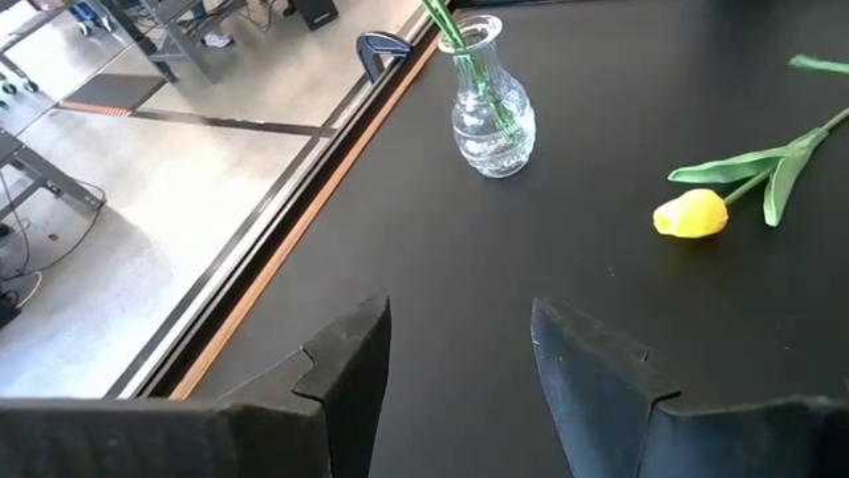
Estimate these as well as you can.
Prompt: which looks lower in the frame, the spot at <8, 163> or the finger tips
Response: the finger tips

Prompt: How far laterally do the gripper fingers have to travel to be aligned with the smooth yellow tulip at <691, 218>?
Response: 17.1 cm right

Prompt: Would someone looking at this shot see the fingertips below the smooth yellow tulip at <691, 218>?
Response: yes

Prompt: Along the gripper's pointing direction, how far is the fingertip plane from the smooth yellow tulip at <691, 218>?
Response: approximately 18.6 cm

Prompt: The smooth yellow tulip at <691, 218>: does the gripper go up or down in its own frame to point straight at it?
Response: down

